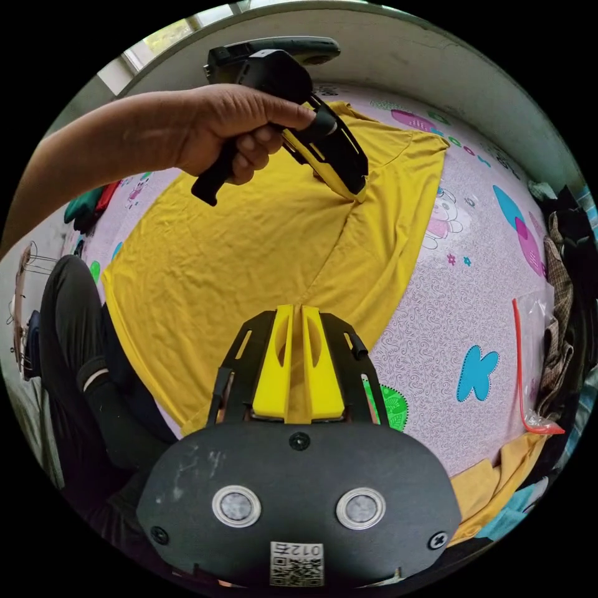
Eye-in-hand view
pixel [448, 255] camera distance ... 8 in
foreground pick, pixel [206, 213] vs pixel [319, 229] ... pixel [319, 229]
pixel [362, 428] depth from viewpoint ... 2 in
spatial distance pixel [319, 229] to pixel [448, 255] ... 8 in
pixel [362, 428]–pixel [167, 387] distance ... 13 in
pixel [167, 387] depth from viewpoint ... 9 in
pixel [295, 231] camera distance ... 10 in
